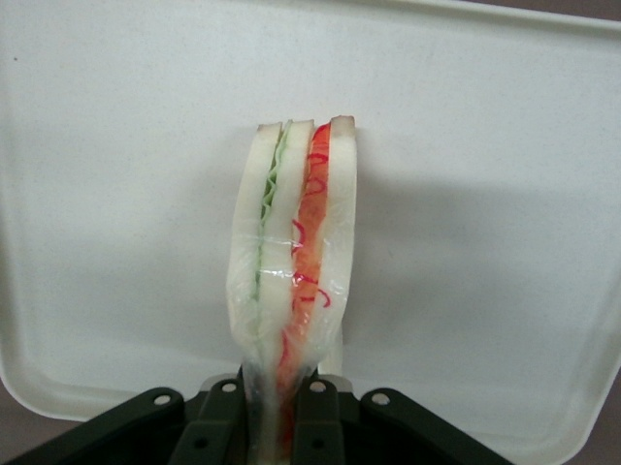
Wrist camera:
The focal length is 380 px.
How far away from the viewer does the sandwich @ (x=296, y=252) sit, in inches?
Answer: It's 5.0 in away.
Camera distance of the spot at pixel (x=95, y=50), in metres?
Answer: I'd say 0.186 m.
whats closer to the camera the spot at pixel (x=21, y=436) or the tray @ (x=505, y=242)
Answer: Going with the tray @ (x=505, y=242).
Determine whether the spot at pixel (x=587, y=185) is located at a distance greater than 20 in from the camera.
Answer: nope
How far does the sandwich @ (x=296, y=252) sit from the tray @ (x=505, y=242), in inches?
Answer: I get 5.6 in.
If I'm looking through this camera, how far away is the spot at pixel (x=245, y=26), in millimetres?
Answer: 181 mm from the camera.
